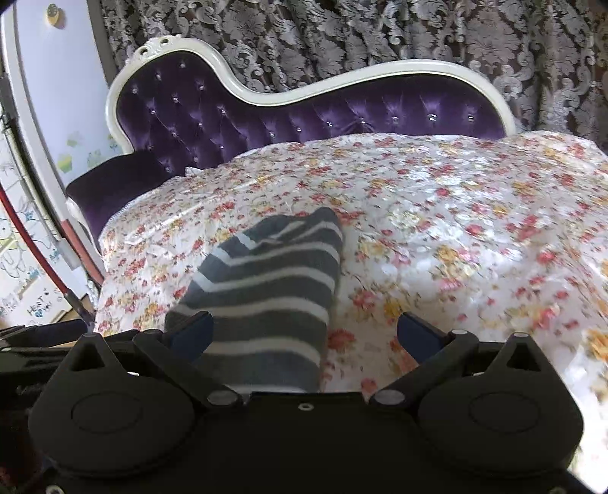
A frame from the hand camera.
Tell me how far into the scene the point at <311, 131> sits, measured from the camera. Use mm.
About 746 millimetres.

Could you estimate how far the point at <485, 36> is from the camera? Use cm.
Maybe 42.3 centimetres.

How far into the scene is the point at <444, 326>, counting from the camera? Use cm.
Roughly 22.2 centimetres.

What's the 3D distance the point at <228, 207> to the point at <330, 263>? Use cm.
roughly 29.8 centimetres

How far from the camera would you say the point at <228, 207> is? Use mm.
The depth is 499 millimetres.

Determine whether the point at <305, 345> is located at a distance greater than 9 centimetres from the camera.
Yes

